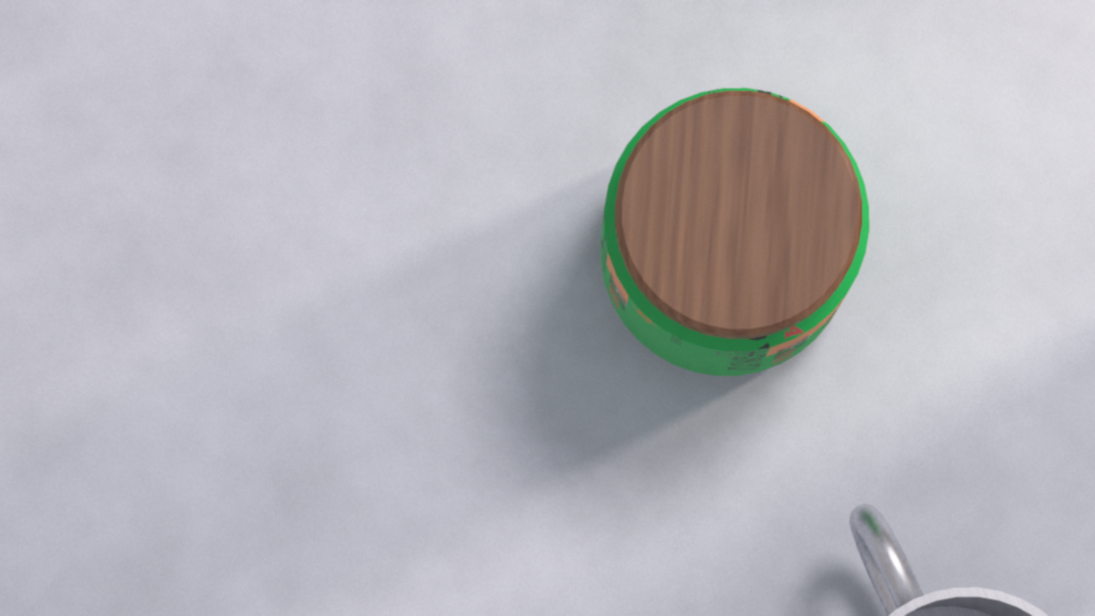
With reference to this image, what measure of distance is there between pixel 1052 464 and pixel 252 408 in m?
0.278

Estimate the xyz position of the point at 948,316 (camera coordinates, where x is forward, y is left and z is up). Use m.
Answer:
(1.717, -0.139, -0.003)

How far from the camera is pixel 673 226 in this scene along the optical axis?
160.0cm

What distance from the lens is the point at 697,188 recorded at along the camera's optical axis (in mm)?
1601

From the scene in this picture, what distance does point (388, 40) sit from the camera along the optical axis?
1726 mm

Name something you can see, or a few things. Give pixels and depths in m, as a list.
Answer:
- jar (732,231): 1.600 m

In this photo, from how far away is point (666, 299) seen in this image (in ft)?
5.241

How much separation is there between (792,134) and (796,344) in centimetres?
8.4

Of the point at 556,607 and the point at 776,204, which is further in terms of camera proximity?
the point at 556,607

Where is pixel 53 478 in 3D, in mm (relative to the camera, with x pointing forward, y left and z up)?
(1710, 171, -59)

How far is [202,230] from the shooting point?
1.719 metres

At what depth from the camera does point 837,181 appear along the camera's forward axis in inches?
63.05

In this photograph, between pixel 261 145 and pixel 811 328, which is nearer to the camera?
pixel 811 328

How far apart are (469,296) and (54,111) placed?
15.9cm

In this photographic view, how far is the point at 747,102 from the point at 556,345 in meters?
0.150

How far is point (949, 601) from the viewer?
166.2 centimetres

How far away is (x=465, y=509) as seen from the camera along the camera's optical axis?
1.710 metres
